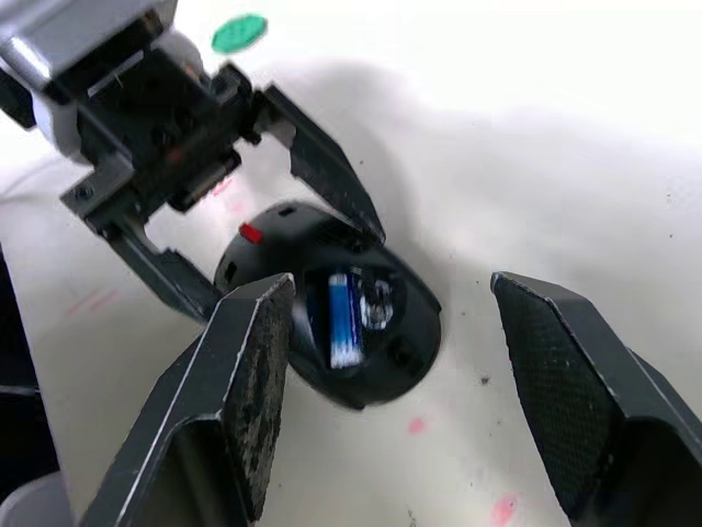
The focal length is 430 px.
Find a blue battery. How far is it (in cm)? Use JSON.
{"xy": [347, 354], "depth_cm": 14.8}
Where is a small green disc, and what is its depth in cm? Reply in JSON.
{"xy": [245, 30], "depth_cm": 34.1}
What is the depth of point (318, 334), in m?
0.150
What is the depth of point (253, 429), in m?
0.069
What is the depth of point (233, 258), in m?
0.175
